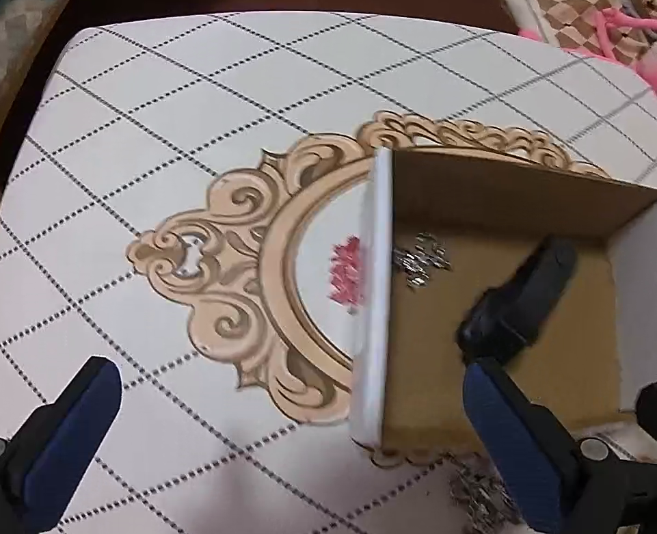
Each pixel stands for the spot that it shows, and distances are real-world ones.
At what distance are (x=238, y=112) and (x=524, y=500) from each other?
25.8 centimetres

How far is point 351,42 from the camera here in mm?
283

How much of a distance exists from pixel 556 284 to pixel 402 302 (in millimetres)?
82

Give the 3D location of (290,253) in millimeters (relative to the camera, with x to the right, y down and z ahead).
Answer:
(-21, -7, 229)

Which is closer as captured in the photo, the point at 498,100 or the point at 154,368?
the point at 154,368

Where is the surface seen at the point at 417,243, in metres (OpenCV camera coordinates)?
(0.050, -0.013, 0.232)

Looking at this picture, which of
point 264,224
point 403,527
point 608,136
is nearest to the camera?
point 403,527

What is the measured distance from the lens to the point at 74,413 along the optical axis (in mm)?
78

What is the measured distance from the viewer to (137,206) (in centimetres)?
23.2

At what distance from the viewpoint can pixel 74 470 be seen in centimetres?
7.4

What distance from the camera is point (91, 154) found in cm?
24.2

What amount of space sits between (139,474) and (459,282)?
0.202 m

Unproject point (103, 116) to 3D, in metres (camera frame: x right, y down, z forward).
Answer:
(-0.158, -0.105, 0.252)

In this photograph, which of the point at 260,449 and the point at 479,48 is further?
the point at 479,48

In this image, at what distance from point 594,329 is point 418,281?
121mm

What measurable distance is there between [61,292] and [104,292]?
3.1 cm

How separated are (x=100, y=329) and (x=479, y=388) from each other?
196 millimetres

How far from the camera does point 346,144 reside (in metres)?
0.253

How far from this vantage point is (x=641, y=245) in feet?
0.665

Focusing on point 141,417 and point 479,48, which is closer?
point 141,417

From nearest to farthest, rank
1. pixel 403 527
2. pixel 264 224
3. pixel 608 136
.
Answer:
pixel 403 527 < pixel 264 224 < pixel 608 136

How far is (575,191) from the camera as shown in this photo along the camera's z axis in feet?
0.619

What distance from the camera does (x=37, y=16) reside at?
1.120ft
